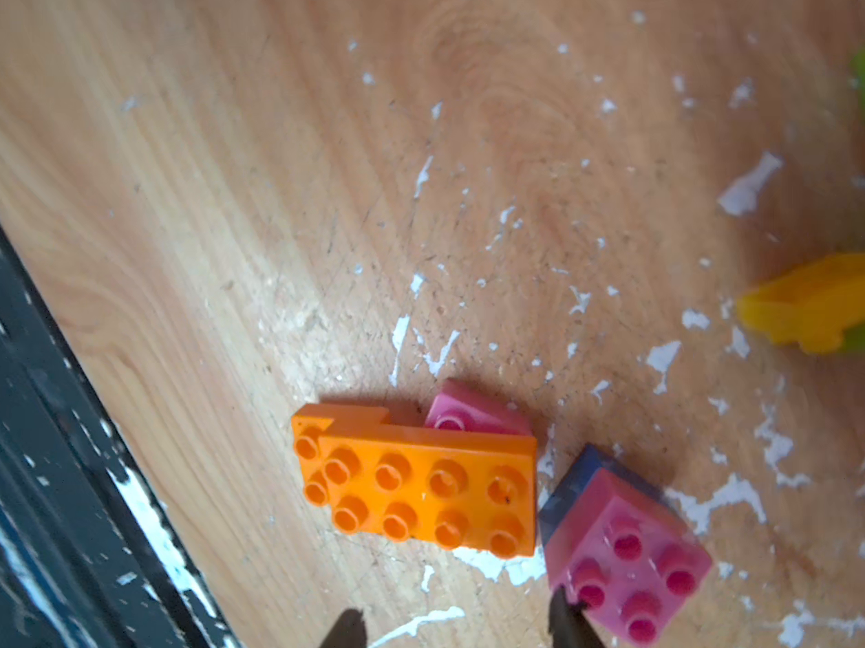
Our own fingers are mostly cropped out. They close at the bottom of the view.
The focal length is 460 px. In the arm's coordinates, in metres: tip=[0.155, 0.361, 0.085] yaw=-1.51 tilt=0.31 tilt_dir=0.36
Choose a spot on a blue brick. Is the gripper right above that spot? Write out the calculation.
Blue brick: pixel (570, 487)
Spot straight below the gripper: (474, 545)
Gap right in the image ~ 0.029 m
Gap up in the image ~ 0.006 m
Image right, in the arm's axes = (cos(yaw), sin(yaw)) = (cos(-1.51), sin(-1.51)) = (0.061, -0.998)
Image up, in the arm's axes = (-sin(yaw), cos(yaw)) = (0.998, 0.061)
Move = gap right * image right + gap up * image up = 0.029 * (0.061, -0.998) + 0.006 * (0.998, 0.061) = (0.008, -0.029) m
Target = tip + move = (0.155, 0.361) + (0.008, -0.029) = (0.163, 0.332) m
Distance to move = sqrt(0.008**2 + (-0.029)**2) = 0.030 m
Lined up (within 0.02 m)? 0.030 >= 0.02, so no
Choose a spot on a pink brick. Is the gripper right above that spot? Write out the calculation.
Pink brick: pixel (627, 552)
Spot straight below the gripper: (474, 545)
Gap right in the image ~ 0.040 m
Gap up in the image ~ 0.004 m
Image right, in the arm's axes = (cos(yaw), sin(yaw)) = (cos(-1.51), sin(-1.51)) = (0.061, -0.998)
Image up, in the arm's axes = (-sin(yaw), cos(yaw)) = (0.998, 0.061)
Move = gap right * image right + gap up * image up = 0.040 * (0.061, -0.998) + 0.004 * (0.998, 0.061) = (0.006, -0.040) m
Target = tip + move = (0.155, 0.361) + (0.006, -0.040) = (0.161, 0.321) m
Distance to move = sqrt(0.006**2 + (-0.040)**2) = 0.040 m
Lined up (within 0.02 m)? 0.040 >= 0.02, so no
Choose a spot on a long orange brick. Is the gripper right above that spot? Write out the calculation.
Long orange brick: pixel (419, 492)
Spot straight below the gripper: (474, 545)
Gap right in the image ~ -0.015 m
Gap up in the image ~ 0.012 m
Image right, in the arm's axes = (cos(yaw), sin(yaw)) = (cos(-1.51), sin(-1.51)) = (0.061, -0.998)
Image up, in the arm's axes = (-sin(yaw), cos(yaw)) = (0.998, 0.061)
Move = gap right * image right + gap up * image up = -0.015 * (0.061, -0.998) + 0.012 * (0.998, 0.061) = (0.011, 0.016) m
Target = tip + move = (0.155, 0.361) + (0.011, 0.016) = (0.166, 0.377) m
Distance to move = sqrt(0.011**2 + 0.016**2) = 0.019 m
Lined up (within 0.02 m)? 0.019 < 0.02, so yes
